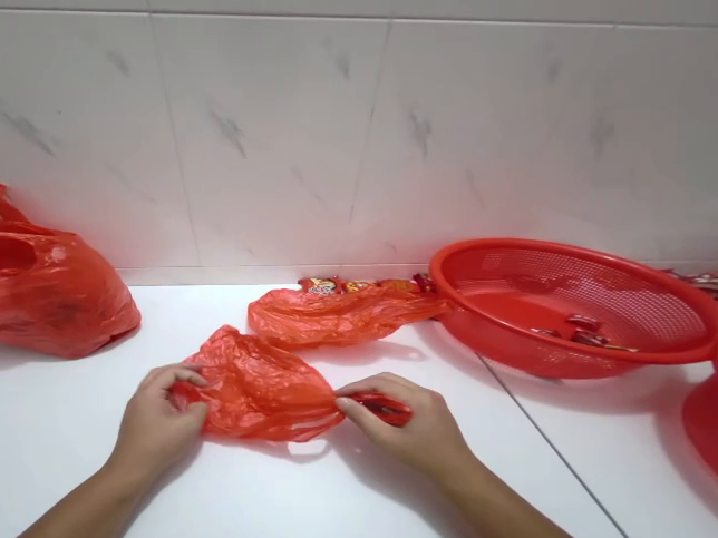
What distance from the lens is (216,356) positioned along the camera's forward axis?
39.8 cm

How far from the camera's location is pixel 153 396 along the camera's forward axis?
0.929 ft

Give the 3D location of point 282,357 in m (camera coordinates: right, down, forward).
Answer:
(-0.093, 0.144, 0.408)

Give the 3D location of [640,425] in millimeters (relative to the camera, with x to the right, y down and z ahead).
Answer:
(326, 250, 467)

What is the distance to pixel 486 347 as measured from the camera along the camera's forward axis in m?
0.55

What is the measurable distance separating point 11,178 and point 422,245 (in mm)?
642

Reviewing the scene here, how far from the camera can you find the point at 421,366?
19.53 inches

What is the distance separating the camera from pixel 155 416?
265mm

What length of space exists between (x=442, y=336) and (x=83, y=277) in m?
0.52

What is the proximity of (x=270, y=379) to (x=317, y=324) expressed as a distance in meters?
0.16

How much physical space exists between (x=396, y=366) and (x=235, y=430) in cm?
24.6

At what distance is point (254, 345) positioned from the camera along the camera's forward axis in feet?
1.40

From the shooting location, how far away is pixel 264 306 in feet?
1.77

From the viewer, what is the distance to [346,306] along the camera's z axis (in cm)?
56.9

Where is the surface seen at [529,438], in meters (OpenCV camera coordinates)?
(0.190, 0.256, 0.416)

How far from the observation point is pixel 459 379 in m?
0.48
